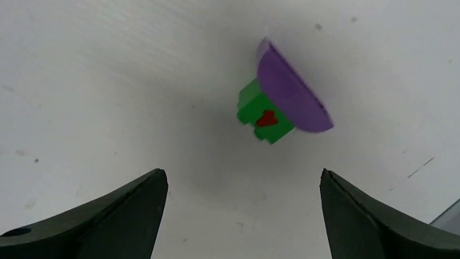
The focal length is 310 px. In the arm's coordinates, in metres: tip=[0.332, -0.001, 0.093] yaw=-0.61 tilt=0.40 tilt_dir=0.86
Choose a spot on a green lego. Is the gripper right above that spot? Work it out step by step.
Green lego: at (258, 111)
Where the gripper would land: (242, 127)
Gap right in the picture ≈ 0.010 m
Gap up in the picture ≈ 0.012 m
Picture right, in the arm's axes = (cos(yaw), sin(yaw)) = (cos(-0.61), sin(-0.61)) = (0.820, -0.573)
Picture up, in the arm's axes = (-sin(yaw), cos(yaw)) = (0.573, 0.820)
Move = gap right * picture right + gap up * picture up = 0.010 * (0.820, -0.573) + 0.012 * (0.573, 0.820) = (0.015, 0.004) m
New position = tip + move = (0.332, -0.001) + (0.015, 0.004) = (0.347, 0.003) m
Distance to move = sqrt(0.015^2 + 0.004^2) = 0.016 m
Lined up (within 0.02 m)? 0.016 < 0.02, so yes
